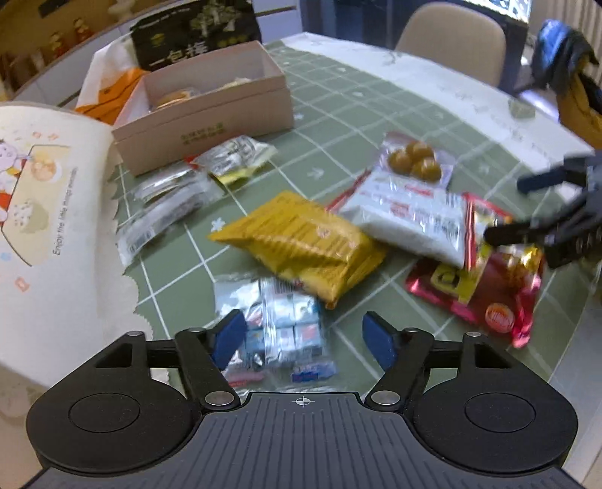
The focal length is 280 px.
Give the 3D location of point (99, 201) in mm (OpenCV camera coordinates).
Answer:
(-211, -50, 235)

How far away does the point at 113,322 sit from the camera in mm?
179

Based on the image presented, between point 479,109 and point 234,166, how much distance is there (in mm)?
362

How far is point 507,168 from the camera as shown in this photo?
0.807 ft

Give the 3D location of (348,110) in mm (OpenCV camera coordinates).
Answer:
(59, -175, 320)

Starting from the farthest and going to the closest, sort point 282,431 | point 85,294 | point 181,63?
point 181,63
point 85,294
point 282,431

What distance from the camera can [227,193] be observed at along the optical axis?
251mm

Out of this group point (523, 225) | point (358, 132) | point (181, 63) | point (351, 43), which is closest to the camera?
point (523, 225)

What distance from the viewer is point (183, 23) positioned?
36.0cm

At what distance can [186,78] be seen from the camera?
1.215ft

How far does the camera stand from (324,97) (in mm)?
345

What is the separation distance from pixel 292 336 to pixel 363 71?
0.439 meters

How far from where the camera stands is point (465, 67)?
2.131ft

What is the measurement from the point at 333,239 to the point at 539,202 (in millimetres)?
237

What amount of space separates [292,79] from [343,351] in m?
0.409

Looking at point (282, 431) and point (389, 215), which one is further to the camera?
point (389, 215)

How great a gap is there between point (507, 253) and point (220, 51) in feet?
1.535

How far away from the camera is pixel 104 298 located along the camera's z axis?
0.185 meters

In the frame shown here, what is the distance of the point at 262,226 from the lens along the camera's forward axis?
0.184m

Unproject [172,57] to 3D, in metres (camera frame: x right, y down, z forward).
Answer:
(-0.244, -0.360, 0.397)

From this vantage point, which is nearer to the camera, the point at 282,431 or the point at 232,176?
the point at 282,431

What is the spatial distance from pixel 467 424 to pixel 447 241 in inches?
5.64

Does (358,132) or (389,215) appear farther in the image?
(358,132)
